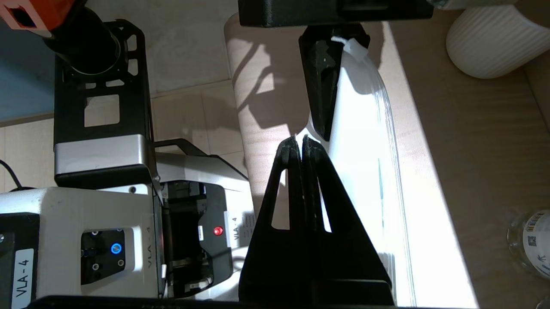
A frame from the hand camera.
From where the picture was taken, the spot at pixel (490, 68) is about thirty-two centimetres away.
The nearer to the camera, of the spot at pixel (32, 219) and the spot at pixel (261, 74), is the spot at pixel (32, 219).
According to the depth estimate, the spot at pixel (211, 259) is eighty-three centimetres from the camera.
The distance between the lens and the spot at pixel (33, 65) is ninety-six centimetres.
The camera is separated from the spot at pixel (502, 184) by thirty-two centimetres.
